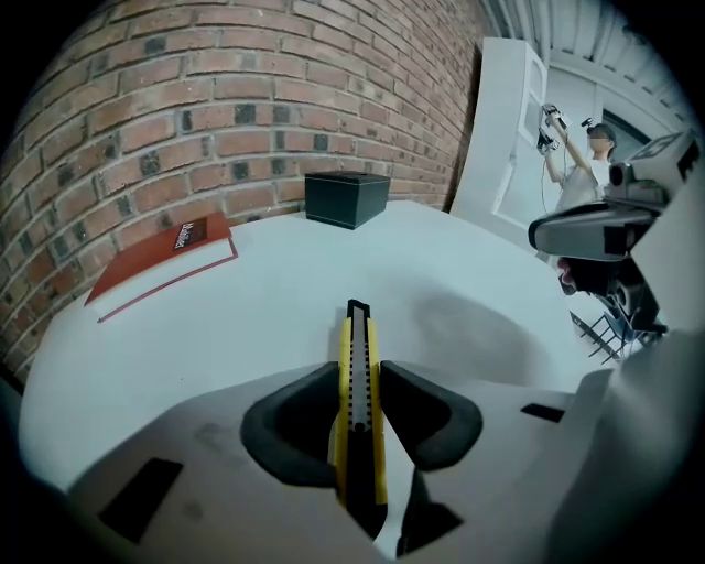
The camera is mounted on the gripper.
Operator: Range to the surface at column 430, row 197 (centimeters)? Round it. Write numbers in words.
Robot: eighty-one centimetres
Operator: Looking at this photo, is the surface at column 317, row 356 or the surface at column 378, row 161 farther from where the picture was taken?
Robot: the surface at column 378, row 161
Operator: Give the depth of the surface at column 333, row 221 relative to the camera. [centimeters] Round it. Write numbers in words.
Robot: thirty-two centimetres
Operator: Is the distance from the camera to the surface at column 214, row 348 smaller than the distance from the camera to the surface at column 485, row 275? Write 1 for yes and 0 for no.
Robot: 1
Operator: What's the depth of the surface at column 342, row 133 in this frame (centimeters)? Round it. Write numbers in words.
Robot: thirty-five centimetres
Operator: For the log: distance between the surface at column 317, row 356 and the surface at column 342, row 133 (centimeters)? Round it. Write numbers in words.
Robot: forty-nine centimetres
